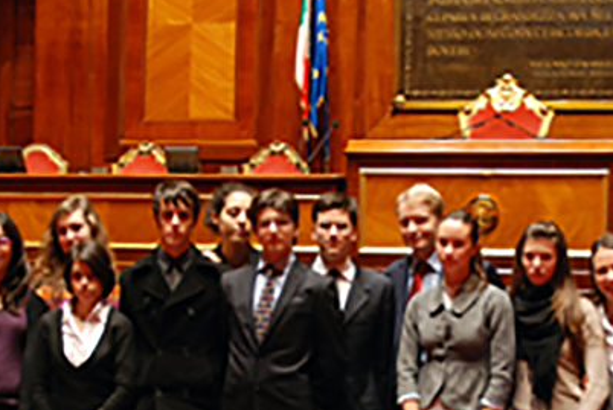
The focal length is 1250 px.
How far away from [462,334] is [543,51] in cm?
448

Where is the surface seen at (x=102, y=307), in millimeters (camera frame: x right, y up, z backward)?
(-709, -358, -4364)

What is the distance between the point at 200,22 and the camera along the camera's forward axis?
333 inches

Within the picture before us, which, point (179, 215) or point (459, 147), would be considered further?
point (459, 147)

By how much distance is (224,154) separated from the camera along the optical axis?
8.25 m

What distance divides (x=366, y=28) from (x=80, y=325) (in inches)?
172

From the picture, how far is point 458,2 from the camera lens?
812 cm

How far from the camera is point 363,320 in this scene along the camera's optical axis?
4.25 m

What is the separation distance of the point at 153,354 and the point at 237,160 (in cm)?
410

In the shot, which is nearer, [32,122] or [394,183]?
[394,183]

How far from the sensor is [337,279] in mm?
4324

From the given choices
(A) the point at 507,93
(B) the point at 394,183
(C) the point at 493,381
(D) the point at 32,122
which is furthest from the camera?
(D) the point at 32,122

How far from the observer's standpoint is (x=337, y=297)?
424 centimetres

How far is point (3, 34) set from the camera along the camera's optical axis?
30.0 ft

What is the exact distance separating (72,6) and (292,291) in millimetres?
5017

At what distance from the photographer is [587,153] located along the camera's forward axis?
6.14 m

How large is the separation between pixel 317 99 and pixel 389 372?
3.89m

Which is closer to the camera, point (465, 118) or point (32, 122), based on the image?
point (465, 118)

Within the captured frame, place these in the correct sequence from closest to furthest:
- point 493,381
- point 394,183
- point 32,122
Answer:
point 493,381 < point 394,183 < point 32,122

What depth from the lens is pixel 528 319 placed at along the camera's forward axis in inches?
157

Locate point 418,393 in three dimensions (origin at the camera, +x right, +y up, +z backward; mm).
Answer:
(362, -609, -3990)

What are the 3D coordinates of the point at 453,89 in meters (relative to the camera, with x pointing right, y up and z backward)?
(0.95, 0.74, -8.08)

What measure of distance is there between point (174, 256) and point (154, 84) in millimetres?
4369
